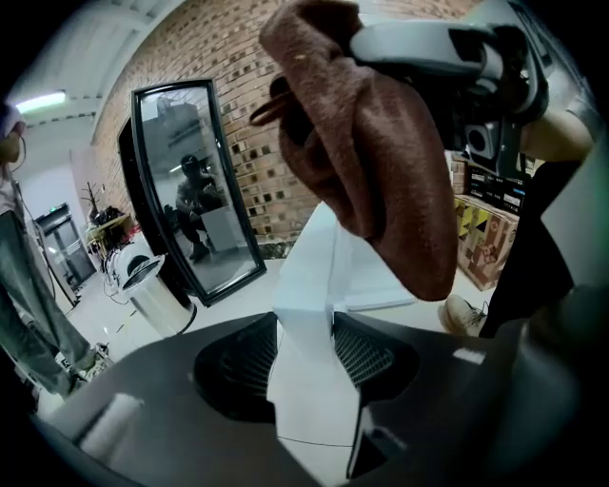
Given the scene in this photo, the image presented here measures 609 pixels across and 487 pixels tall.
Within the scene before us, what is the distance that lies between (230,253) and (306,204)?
46.5 cm

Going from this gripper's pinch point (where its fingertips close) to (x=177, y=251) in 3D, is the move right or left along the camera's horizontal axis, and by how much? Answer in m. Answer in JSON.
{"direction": "left", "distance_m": 0.524}

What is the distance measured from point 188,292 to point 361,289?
3.008 feet

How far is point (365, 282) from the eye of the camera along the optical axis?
0.494m

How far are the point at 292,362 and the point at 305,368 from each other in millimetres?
45

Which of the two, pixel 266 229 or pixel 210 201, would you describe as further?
pixel 266 229

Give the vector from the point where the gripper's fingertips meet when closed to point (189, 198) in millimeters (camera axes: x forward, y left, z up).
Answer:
(387, 483, 240)

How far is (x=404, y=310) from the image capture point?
0.408 meters

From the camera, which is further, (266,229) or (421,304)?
(266,229)

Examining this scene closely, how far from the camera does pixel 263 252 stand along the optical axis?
90.6 centimetres

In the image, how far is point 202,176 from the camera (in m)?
0.509

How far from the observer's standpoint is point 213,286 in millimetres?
633

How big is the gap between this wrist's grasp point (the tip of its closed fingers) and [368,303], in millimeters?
416

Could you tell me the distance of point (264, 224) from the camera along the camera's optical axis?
0.836 metres

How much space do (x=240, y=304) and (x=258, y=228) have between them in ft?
1.473

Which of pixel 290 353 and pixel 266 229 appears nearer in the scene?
pixel 290 353

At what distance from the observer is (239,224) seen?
66.3 centimetres

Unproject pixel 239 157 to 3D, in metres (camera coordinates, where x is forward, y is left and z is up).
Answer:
(0.667, 0.342, 0.458)

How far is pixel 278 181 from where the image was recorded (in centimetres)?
70.3

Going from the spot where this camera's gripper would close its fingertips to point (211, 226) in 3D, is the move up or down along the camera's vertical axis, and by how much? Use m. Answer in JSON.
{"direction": "up", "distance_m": 0.125}

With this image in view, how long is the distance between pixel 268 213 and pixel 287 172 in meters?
0.253

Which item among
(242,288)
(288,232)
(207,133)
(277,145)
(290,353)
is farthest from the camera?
(288,232)

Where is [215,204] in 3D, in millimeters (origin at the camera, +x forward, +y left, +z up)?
(578, 394, 170)

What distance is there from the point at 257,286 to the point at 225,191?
0.491 m

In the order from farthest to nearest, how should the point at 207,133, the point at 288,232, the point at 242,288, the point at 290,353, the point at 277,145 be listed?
1. the point at 288,232
2. the point at 242,288
3. the point at 277,145
4. the point at 207,133
5. the point at 290,353

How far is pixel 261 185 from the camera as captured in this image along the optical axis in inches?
28.59

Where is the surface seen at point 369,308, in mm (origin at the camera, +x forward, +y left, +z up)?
(443, -229, -229)
